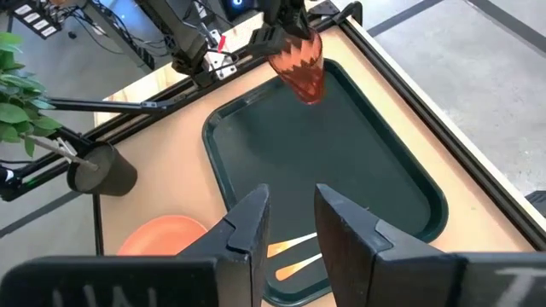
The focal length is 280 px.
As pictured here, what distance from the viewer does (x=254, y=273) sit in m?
0.069

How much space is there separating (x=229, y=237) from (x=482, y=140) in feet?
5.368

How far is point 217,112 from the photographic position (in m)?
0.695

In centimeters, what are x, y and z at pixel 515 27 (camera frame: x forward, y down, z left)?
(155.2, -71.5, -138.9)

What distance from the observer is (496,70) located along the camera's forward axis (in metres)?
1.469

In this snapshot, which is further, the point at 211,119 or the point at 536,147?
the point at 536,147

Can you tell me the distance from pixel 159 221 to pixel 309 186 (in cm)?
32.6

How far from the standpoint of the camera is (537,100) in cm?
133.9

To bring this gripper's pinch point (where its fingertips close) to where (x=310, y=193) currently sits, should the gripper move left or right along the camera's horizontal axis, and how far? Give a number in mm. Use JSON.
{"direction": "right", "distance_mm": 68}

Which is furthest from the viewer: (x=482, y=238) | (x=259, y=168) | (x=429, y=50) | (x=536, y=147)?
(x=429, y=50)

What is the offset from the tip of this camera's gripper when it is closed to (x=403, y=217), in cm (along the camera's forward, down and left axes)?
(36.5, 9.1, -21.9)

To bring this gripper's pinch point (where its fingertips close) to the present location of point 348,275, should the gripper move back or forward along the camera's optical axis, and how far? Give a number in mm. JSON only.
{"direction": "back", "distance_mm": 36}

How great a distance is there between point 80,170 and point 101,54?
2.292 metres

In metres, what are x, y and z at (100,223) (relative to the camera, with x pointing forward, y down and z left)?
(0.667, 0.169, 0.412)

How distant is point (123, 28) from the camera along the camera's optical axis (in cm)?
169.8

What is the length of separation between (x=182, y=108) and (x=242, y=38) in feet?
0.866

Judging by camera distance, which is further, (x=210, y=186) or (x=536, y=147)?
(x=536, y=147)

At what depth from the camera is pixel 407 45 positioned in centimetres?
171.0

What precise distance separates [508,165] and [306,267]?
1.288 meters

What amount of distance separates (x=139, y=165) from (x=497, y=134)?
5.124 feet

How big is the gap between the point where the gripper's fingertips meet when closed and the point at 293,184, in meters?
0.461

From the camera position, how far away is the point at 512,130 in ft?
4.287

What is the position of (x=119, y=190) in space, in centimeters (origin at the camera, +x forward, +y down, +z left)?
(65.2, 8.6, 35.6)

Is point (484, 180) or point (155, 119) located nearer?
point (484, 180)

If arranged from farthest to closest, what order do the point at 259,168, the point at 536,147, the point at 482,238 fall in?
the point at 536,147 > the point at 259,168 > the point at 482,238

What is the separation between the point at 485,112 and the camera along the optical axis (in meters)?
1.383

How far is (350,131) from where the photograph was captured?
1.906ft
